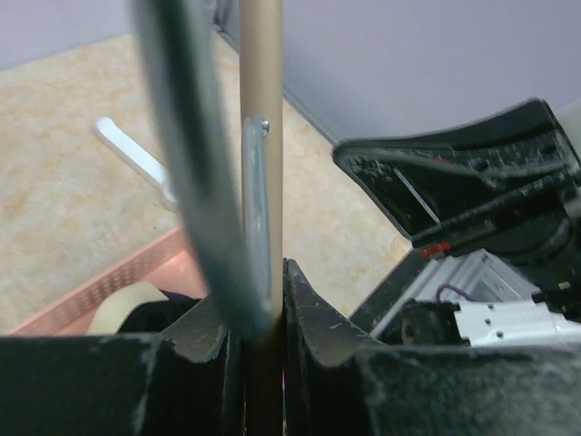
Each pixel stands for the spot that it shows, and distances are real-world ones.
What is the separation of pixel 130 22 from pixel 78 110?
245 mm

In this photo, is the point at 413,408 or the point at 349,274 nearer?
the point at 413,408

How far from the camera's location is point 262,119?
98 millimetres

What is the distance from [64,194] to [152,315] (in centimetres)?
27.8

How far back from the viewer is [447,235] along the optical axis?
25.2 centimetres

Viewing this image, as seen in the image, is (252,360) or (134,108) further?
(134,108)

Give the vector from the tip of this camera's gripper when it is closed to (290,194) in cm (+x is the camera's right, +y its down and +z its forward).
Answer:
(0.7, -6.2, 57.0)

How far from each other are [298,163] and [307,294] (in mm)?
666

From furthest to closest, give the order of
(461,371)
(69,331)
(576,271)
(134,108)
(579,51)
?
(134,108), (579,51), (69,331), (576,271), (461,371)

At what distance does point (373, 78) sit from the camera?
0.763 meters

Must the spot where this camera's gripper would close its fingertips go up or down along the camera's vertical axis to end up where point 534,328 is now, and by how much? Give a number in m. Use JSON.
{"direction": "down", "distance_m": 0.112}

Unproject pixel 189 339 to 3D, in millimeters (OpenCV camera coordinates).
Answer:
(-21, 25, 79)

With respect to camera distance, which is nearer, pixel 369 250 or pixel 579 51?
pixel 579 51

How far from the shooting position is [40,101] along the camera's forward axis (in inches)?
25.10

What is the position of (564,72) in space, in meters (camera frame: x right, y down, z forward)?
(0.381, -0.204, 0.567)

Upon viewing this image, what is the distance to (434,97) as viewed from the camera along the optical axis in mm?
707

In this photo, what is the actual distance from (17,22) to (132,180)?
0.320 metres

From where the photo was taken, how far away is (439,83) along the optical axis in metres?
0.687

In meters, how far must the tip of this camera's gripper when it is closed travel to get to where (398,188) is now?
0.129

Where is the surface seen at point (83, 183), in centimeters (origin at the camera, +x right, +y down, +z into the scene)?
(-32.5, -5.4, 59.4)

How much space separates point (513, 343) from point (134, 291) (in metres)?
0.460

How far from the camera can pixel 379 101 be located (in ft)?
2.566

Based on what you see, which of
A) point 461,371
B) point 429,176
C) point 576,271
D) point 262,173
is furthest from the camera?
point 576,271

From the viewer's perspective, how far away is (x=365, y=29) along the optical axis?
72.4cm

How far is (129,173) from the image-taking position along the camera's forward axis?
0.630m

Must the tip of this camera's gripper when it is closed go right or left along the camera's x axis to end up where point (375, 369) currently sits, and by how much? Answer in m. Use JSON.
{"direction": "right", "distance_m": 0.019}

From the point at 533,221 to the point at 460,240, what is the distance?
4.0cm
